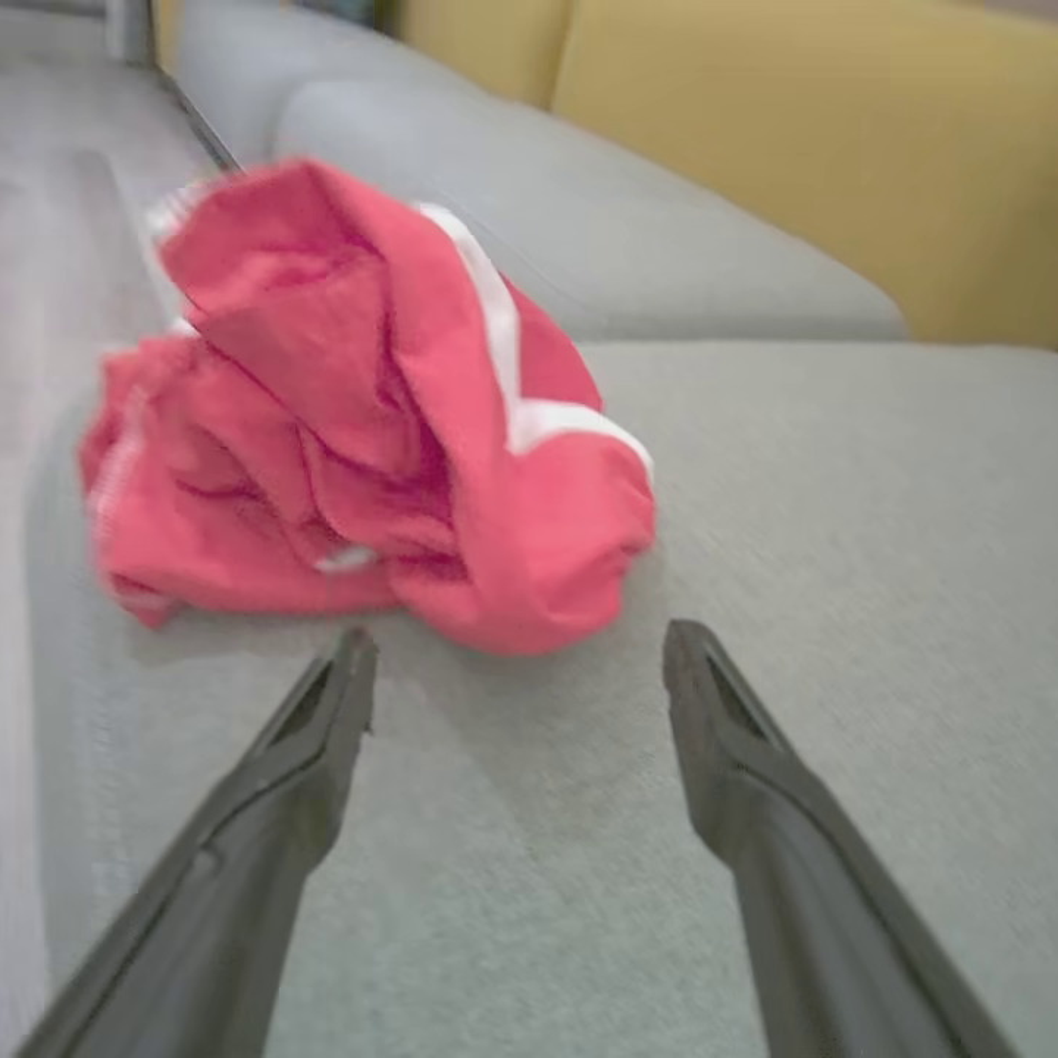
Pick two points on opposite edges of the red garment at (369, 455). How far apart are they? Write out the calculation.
Real size ≈ 14.6 cm
Endpoints: (358, 608), (389, 198)
Apparent size = √((389 − 358)² + (608 − 198)²) = 411 px
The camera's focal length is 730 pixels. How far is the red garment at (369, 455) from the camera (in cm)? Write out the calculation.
Depth = focal length × real size / apparent size = 730 × 14.6 / 411 = 25.9 cm
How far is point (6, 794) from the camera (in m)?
0.58
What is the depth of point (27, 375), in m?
1.07
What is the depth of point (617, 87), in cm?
152.9
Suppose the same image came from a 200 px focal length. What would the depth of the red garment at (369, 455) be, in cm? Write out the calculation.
Depth = focal length × real size / apparent size = 200 × 14.6 / 411 = 7.1 cm
